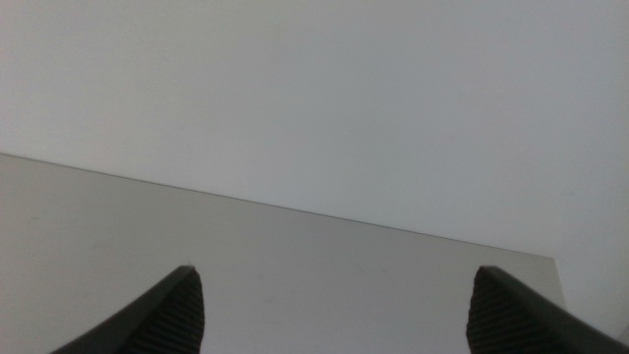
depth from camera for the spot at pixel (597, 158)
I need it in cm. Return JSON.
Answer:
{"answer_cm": 53.0}
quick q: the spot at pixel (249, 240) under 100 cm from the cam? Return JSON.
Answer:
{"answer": true}
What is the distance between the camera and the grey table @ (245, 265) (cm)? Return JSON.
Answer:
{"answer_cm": 57.7}
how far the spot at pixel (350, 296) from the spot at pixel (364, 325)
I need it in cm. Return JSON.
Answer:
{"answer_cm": 4.4}
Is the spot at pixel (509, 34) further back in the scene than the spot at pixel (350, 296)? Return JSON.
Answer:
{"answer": false}
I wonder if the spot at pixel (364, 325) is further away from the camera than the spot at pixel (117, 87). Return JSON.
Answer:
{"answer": false}
